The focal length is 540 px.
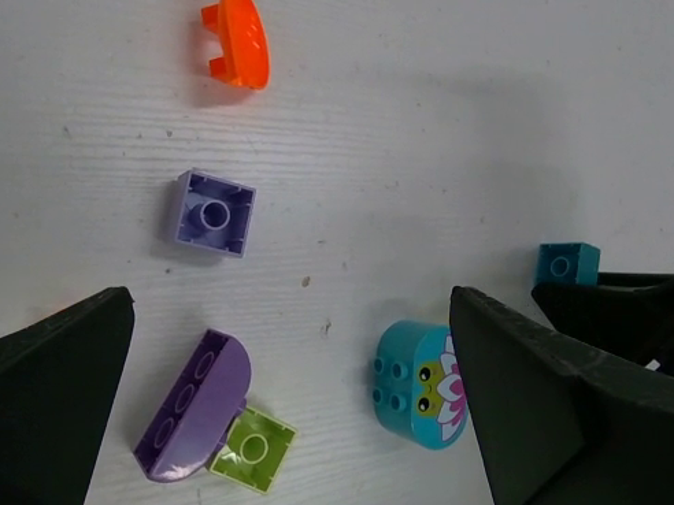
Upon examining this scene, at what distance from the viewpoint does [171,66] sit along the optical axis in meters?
0.240

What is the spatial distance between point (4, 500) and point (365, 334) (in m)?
0.216

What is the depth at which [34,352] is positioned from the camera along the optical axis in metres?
0.097

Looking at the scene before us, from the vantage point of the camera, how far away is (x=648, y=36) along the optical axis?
0.440 metres

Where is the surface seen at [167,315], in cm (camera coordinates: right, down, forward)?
(-7.6, 2.8, 23.8)

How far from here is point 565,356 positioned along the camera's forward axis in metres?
0.094

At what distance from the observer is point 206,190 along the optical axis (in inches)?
9.11

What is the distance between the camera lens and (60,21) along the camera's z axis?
216 mm

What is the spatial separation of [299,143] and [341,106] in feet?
0.113

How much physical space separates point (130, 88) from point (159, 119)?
18 mm

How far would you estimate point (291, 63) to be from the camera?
0.272 metres

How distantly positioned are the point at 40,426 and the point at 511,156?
0.321 m

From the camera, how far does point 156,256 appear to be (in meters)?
0.236

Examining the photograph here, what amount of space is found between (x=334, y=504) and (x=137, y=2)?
0.263 metres

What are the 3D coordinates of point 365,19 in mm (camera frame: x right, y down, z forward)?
(15, -130, 296)

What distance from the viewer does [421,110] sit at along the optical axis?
31.6cm

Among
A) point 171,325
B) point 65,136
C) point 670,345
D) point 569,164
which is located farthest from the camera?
point 569,164

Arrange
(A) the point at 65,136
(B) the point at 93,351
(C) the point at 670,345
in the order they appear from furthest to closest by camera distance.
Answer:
(C) the point at 670,345
(A) the point at 65,136
(B) the point at 93,351

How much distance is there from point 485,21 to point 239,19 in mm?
186

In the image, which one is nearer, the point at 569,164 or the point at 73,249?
the point at 73,249

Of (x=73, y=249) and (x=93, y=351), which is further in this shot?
(x=73, y=249)

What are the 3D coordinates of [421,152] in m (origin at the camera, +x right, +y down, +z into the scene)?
(0.049, -0.058, 0.315)
